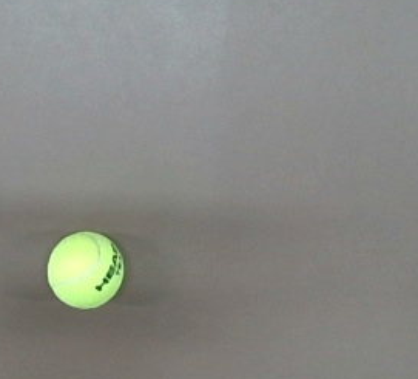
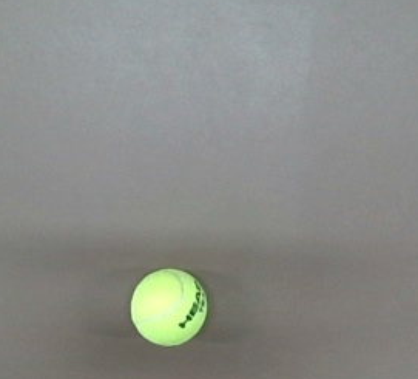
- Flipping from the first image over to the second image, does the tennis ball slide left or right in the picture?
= right
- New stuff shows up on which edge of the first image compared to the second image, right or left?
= right
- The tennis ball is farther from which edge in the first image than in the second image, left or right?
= right
